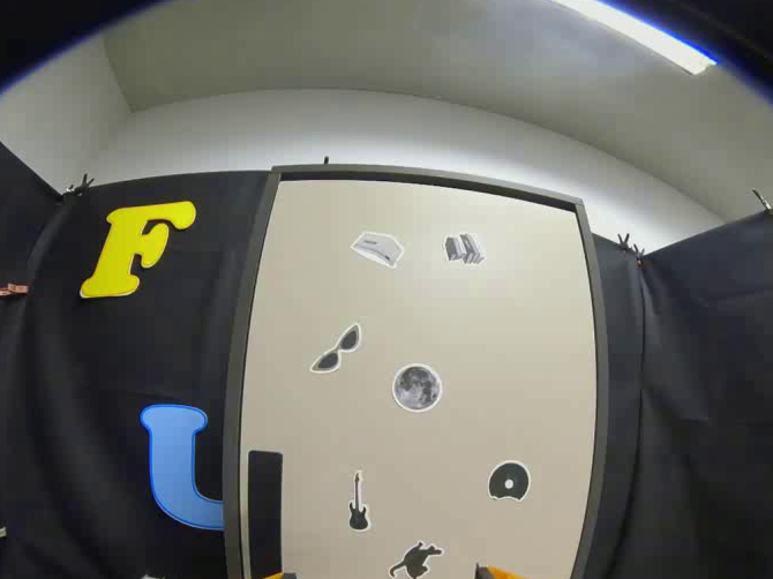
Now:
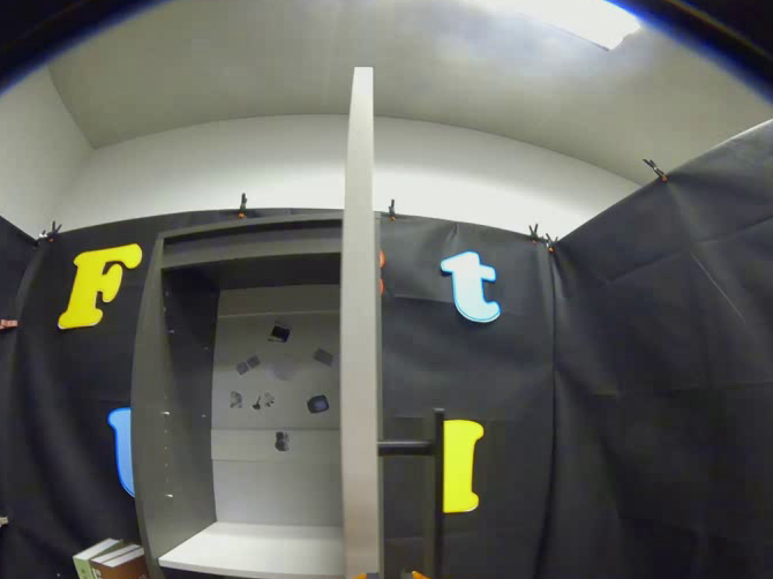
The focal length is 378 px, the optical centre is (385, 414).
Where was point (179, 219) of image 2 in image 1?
[234, 186]
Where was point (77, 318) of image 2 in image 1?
[106, 286]
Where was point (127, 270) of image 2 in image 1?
[176, 231]
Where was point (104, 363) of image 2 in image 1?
[137, 337]
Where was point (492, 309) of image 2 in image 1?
hidden
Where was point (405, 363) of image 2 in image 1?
hidden
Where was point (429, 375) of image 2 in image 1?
hidden
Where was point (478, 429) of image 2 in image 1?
hidden
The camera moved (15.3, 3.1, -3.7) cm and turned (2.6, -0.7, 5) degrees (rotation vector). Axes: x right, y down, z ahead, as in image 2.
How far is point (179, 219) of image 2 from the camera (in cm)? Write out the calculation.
In image 1: (234, 186)
Lens distortion: too large to triangulate
Depth ≈ 84.6 cm
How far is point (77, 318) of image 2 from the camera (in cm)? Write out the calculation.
In image 1: (106, 286)
Lens distortion: too large to triangulate
Depth ≈ 78.7 cm
